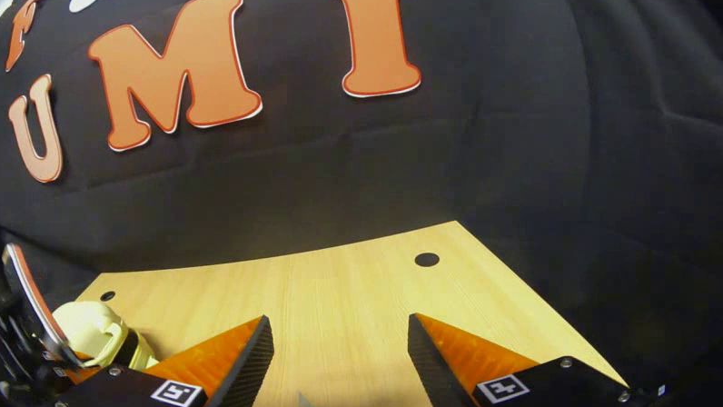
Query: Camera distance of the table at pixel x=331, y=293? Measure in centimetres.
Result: That's 55.1 cm.
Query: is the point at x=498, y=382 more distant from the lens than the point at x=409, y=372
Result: no
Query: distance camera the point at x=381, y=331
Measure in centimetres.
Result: Approximately 44.6 cm.
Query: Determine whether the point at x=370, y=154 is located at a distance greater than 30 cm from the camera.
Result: yes
